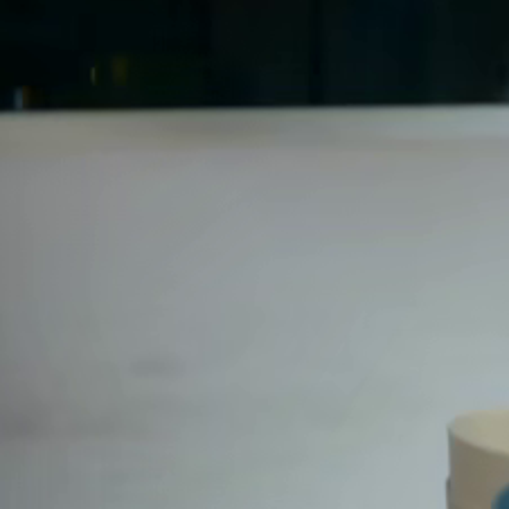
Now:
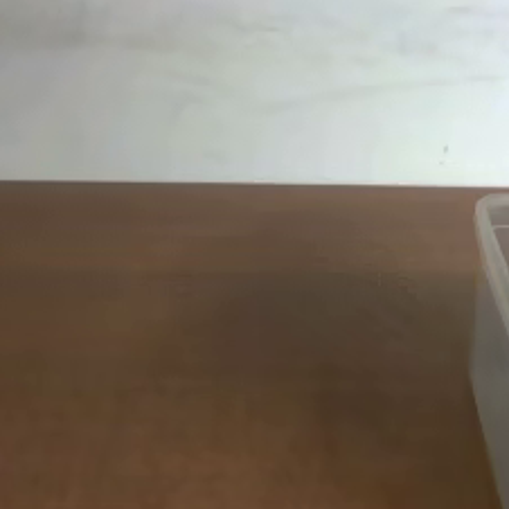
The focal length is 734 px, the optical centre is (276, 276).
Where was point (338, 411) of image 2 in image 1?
out of view
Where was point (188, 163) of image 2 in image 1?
out of view
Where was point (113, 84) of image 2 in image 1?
[59, 467]
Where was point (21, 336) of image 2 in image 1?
out of view
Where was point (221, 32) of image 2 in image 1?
[158, 416]
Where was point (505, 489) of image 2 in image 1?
out of view
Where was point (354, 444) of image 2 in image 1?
out of view
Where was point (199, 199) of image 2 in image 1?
out of view
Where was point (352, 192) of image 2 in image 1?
out of view
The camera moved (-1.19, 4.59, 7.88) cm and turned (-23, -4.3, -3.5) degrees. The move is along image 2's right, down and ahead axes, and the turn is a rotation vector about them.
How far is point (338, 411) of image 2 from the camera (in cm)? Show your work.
Match in image 1: out of view, so can't triangulate
Depth by eye ≈ 37.6 cm
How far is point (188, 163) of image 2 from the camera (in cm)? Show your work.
Match in image 1: out of view, so can't triangulate
Depth by eye ≈ 62.7 cm
